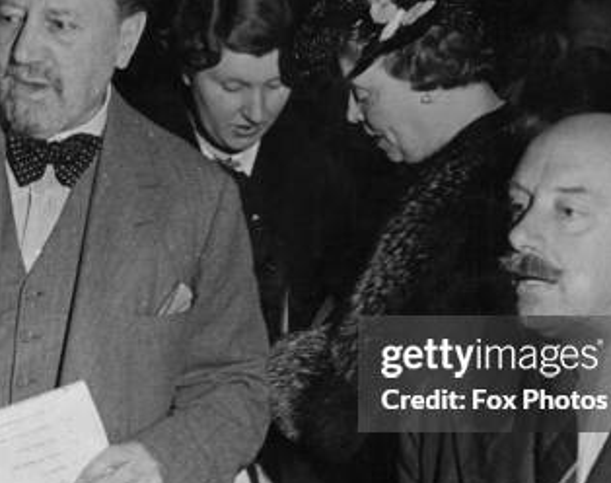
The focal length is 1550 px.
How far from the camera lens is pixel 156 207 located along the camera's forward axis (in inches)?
92.8

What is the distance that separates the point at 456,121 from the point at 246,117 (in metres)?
0.33

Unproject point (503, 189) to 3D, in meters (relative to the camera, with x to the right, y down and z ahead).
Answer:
(0.26, -0.07, 2.05)

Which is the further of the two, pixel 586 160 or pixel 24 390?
pixel 24 390

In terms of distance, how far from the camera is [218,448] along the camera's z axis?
2309 millimetres

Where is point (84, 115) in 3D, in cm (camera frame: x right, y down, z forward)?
(-34, -19, 239)

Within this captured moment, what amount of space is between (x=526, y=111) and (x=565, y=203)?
13 cm

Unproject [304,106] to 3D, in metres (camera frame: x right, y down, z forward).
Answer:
(0.00, -0.19, 2.21)

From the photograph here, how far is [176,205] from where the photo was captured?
92.4 inches

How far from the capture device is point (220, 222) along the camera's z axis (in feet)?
7.58

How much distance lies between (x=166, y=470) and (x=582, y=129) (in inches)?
32.4

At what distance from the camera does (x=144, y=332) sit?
7.77 ft

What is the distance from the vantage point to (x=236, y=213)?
2294 millimetres

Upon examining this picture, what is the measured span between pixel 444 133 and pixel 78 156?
0.60 metres

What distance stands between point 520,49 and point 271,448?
68 centimetres

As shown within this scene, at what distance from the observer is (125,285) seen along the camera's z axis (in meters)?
2.37

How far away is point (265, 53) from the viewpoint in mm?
2234

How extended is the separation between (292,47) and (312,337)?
416 mm

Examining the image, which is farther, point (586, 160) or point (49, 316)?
point (49, 316)

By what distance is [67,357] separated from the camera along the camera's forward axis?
2.37 metres
